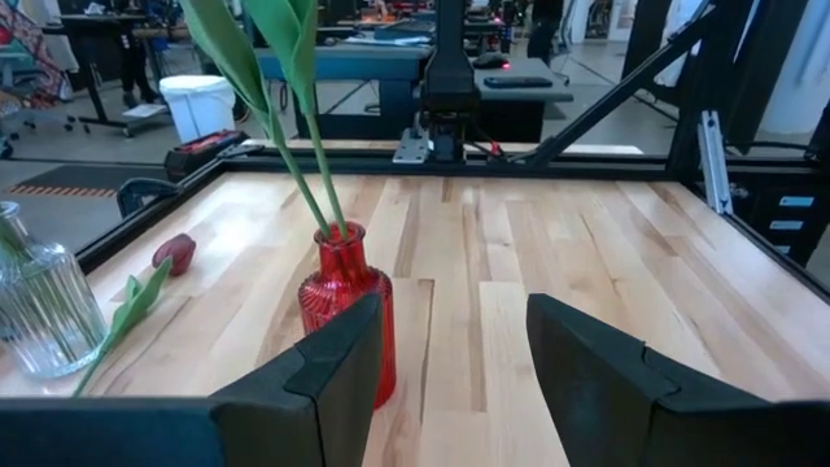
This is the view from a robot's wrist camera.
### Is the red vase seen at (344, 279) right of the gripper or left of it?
left

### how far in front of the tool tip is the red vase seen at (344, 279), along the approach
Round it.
approximately 0.13 m

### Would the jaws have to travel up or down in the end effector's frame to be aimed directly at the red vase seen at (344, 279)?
down

